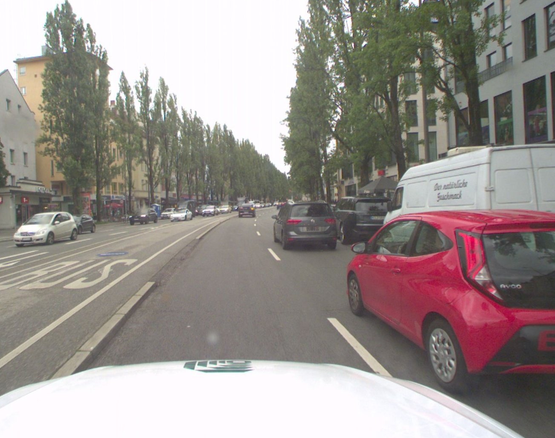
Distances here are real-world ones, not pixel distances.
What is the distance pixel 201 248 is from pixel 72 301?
835cm

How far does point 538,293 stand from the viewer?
3.26 m

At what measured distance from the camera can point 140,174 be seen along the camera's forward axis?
74.0m

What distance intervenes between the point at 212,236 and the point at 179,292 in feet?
42.8

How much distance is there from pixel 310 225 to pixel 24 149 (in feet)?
175

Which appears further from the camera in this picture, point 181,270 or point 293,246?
point 293,246

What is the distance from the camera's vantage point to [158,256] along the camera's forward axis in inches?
451

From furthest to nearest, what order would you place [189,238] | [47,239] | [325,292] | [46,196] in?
[46,196] > [47,239] > [189,238] > [325,292]

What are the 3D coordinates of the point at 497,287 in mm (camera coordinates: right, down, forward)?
(1532, 483, 3287)

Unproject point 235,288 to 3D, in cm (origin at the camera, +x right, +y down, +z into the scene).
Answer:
(-82, 125, 755)

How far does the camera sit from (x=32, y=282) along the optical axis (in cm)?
751

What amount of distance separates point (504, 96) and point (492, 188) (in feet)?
81.9

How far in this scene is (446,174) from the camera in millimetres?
9595

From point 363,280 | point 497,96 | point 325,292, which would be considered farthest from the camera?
point 497,96

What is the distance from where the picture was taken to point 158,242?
16032mm

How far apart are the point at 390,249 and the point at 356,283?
4.01 feet

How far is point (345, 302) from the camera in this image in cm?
667

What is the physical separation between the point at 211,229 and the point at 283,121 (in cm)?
3210

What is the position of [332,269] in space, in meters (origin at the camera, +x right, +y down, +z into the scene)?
(1.18, 1.16, 10.03)

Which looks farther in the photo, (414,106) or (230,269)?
(414,106)

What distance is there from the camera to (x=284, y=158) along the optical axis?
57.4 m

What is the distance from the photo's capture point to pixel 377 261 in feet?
17.0

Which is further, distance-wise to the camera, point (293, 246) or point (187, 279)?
point (293, 246)
